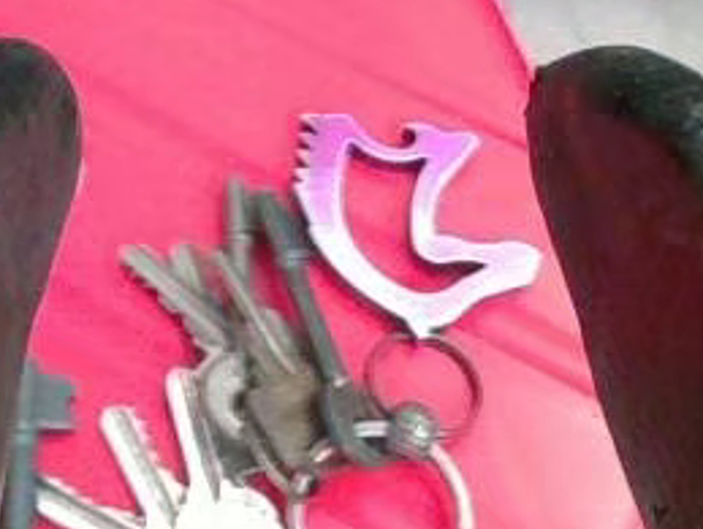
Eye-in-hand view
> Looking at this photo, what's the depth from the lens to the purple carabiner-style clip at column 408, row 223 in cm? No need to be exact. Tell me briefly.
Approximately 25 centimeters.
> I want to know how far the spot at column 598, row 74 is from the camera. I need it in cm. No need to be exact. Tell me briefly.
Somewhere near 9 centimeters.
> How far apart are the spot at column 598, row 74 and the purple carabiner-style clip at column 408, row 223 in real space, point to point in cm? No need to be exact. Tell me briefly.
Roughly 16 centimeters.
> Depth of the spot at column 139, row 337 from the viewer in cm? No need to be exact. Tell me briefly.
Maybe 23 centimeters.
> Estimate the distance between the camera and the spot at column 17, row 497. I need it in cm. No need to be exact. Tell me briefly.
20 centimeters.
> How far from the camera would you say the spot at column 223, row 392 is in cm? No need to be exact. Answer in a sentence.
It's about 22 centimeters away.
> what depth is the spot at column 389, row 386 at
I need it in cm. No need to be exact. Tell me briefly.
Somewhere near 23 centimeters.
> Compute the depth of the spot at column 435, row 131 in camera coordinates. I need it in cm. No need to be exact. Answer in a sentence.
It's roughly 26 centimeters from the lens.
